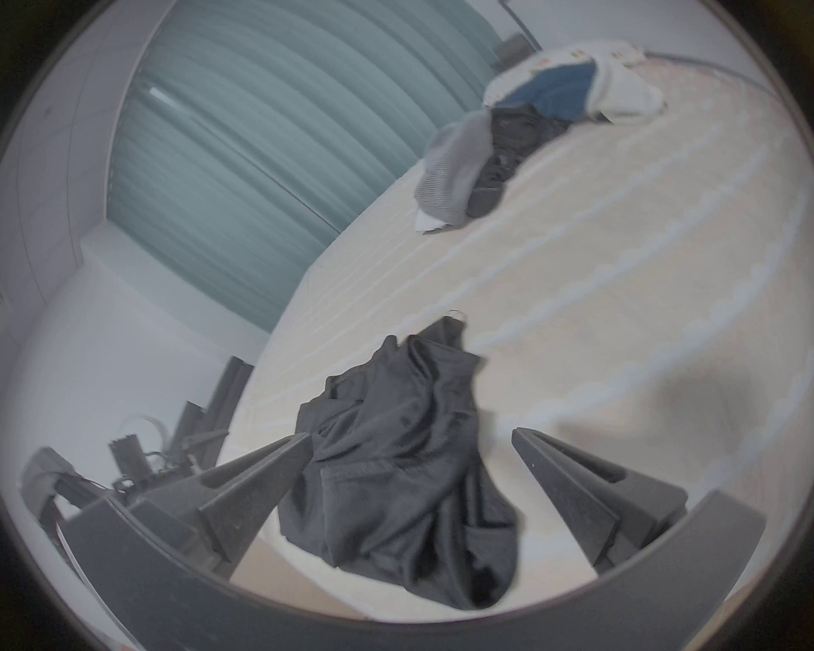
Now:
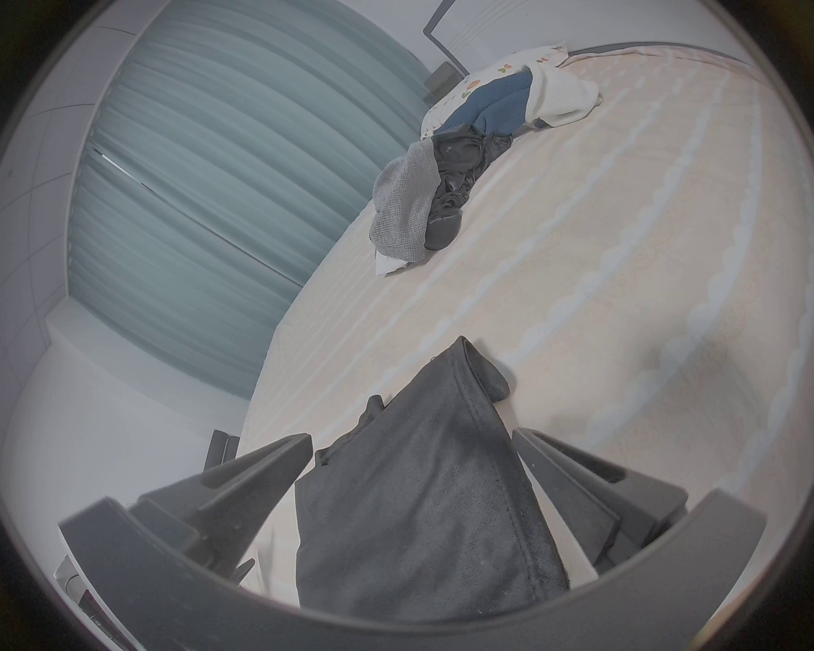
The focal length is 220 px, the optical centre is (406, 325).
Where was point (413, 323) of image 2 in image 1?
[439, 280]
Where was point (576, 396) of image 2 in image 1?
[564, 367]
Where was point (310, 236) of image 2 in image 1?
[354, 185]
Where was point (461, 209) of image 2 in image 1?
[505, 183]
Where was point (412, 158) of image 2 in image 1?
[467, 126]
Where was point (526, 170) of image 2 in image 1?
[577, 159]
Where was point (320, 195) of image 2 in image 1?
[371, 146]
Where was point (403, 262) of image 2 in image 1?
[442, 223]
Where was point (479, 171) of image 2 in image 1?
[531, 149]
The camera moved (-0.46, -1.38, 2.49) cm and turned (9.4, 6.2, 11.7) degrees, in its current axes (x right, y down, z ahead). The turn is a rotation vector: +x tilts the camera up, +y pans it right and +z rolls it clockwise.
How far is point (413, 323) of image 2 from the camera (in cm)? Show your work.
Same point in image 1: (439, 280)
Lens distortion: small
With the camera's turn undone = (439, 280) rotated by (-9.4, -6.2, -11.7) degrees = (409, 314)
Parallax in y = 314 - 323 = -9 px, too small to triangulate
Depth ≈ 26.3 cm
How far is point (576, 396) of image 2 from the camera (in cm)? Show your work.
Same point in image 1: (564, 367)
Lens distortion: too large to triangulate
Depth ≈ 10.8 cm
